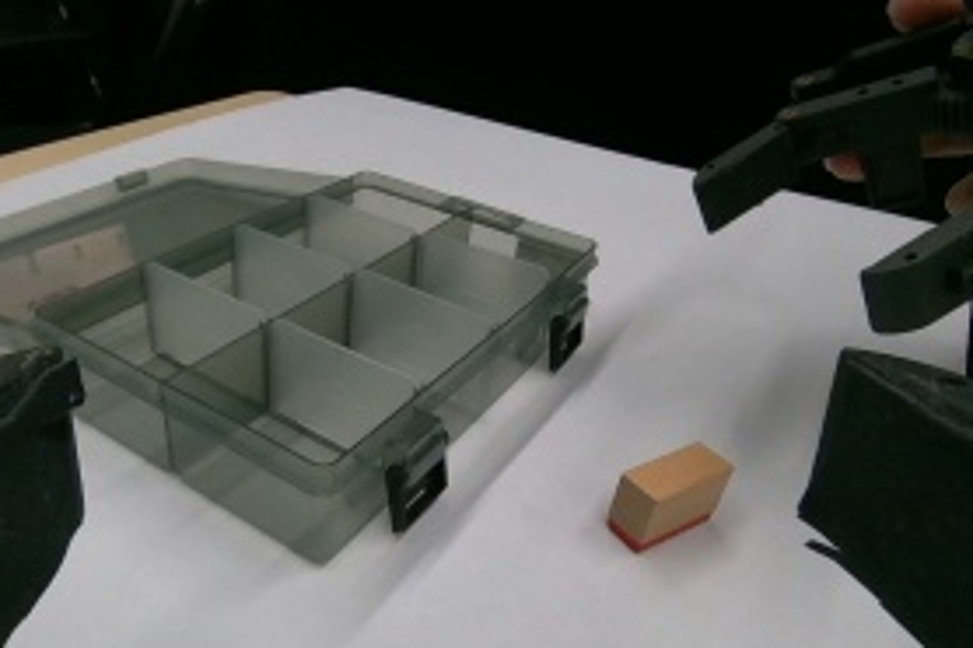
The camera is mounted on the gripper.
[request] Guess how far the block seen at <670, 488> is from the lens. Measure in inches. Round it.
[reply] 9 inches
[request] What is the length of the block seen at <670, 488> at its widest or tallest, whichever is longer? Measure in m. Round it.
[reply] 0.04 metres
